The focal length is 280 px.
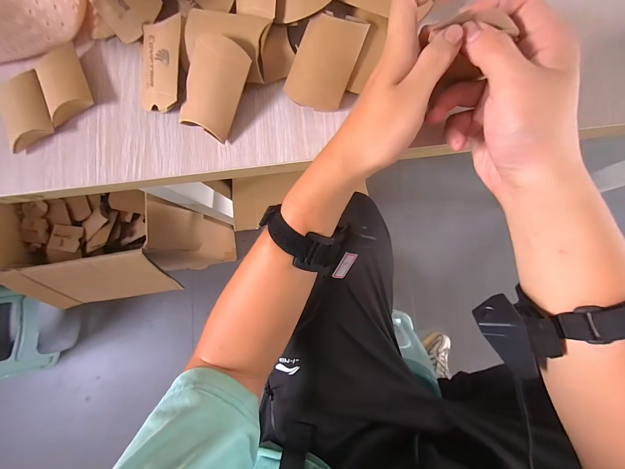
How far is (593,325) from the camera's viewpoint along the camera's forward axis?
200mm

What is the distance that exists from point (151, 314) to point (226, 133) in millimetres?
1066

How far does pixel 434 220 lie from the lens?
0.95m

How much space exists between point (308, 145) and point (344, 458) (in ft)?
1.23

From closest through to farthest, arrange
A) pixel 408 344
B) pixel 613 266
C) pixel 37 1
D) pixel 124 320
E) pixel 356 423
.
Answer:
1. pixel 613 266
2. pixel 37 1
3. pixel 356 423
4. pixel 408 344
5. pixel 124 320

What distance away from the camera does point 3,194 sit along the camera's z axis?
0.31m

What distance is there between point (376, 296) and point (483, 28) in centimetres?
31.3

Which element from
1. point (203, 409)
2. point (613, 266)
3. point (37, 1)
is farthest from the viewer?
point (37, 1)

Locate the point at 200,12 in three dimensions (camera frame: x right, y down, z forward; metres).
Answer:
(-0.107, -0.212, 0.272)

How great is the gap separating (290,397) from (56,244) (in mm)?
641

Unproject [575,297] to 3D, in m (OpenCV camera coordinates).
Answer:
(0.188, 0.045, 0.203)

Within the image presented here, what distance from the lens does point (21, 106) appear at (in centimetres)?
31.0

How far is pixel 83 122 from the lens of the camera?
0.30 m

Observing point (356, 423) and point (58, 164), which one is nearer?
point (58, 164)

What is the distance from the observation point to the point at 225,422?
232mm

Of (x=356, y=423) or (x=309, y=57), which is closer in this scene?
(x=309, y=57)

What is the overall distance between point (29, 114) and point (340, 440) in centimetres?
53.3

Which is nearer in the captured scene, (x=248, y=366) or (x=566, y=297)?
(x=566, y=297)

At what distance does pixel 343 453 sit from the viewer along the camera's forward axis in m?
0.35

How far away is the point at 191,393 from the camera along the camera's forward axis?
241mm

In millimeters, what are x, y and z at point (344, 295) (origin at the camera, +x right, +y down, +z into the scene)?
(43, 83, 380)

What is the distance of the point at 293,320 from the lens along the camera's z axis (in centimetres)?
29.2

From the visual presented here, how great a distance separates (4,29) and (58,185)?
15.2 cm
